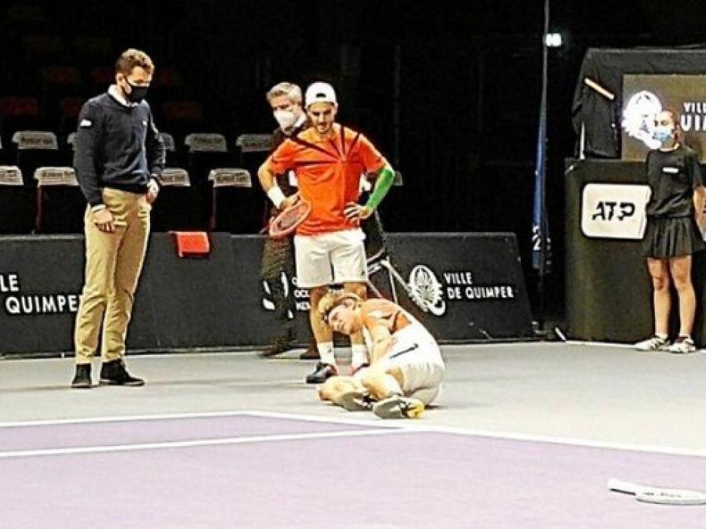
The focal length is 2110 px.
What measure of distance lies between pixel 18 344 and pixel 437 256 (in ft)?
12.9

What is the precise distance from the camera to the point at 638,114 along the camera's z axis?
17882 millimetres

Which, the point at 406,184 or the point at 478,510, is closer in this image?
the point at 478,510

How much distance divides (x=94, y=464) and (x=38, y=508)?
1.41 metres

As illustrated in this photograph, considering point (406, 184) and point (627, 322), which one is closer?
point (627, 322)

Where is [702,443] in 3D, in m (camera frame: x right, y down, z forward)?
(1.81, 0.93, 10.94)

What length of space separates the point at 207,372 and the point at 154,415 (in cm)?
285

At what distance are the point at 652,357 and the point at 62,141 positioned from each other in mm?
7370

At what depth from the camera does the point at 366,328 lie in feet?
40.3

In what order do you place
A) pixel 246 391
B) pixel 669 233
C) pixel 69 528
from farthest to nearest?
pixel 669 233 > pixel 246 391 > pixel 69 528

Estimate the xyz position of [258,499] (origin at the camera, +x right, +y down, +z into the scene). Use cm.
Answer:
(-39, 96, 864)

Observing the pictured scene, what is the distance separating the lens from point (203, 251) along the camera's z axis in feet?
54.3

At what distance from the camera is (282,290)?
632 inches

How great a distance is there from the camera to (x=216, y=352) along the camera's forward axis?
1649cm

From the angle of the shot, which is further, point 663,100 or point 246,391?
point 663,100

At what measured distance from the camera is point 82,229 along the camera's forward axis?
18602 mm

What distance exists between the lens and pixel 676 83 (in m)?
17.6

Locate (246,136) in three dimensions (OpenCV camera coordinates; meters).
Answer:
(-1.11, -1.34, 22.04)

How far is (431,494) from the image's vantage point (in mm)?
8804

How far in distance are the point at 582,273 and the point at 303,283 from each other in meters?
5.13

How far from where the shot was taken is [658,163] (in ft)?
55.7

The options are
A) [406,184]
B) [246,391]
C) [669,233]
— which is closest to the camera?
[246,391]

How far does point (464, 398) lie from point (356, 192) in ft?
5.32
